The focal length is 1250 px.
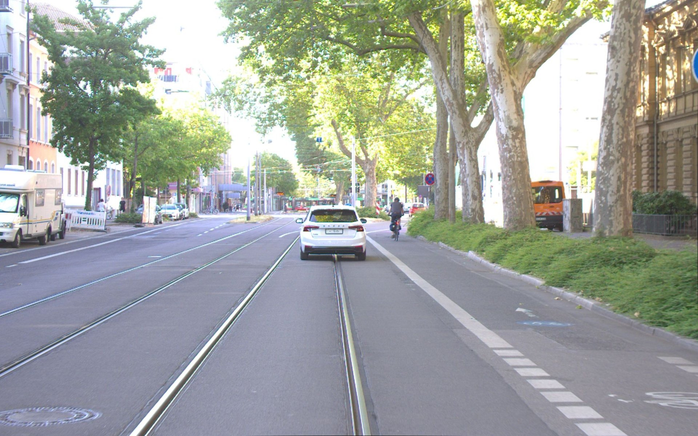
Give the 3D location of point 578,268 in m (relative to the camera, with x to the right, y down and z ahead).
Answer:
(3.97, 0.93, 21.32)

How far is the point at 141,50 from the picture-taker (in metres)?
68.1

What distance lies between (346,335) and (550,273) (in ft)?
34.6

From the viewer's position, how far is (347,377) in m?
10.9

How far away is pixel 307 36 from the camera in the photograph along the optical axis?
53.6 metres

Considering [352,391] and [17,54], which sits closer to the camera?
[352,391]

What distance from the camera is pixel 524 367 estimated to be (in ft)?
38.1

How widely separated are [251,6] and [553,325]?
42.9 metres

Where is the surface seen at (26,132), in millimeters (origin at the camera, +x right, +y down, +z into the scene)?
(-18089, -4562, 70359)

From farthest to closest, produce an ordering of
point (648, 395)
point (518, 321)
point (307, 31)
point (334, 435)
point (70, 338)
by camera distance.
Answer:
point (307, 31) → point (518, 321) → point (70, 338) → point (648, 395) → point (334, 435)

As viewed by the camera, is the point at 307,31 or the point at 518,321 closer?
the point at 518,321

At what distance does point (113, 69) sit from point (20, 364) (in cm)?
5725

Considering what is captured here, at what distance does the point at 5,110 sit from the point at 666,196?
117ft

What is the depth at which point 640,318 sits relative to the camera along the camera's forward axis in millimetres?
15692

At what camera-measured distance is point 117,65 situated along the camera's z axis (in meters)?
67.7

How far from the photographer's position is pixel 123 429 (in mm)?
8338

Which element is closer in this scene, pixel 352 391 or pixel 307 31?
pixel 352 391

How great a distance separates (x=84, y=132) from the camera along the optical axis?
70.1 metres

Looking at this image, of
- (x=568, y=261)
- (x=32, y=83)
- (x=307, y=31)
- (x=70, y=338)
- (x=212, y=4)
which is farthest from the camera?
(x=32, y=83)

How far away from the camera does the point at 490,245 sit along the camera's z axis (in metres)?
33.3

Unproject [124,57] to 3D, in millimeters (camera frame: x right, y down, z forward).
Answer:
(-12110, -8476, 67999)

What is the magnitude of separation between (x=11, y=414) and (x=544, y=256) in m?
18.1

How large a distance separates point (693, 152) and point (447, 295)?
124ft
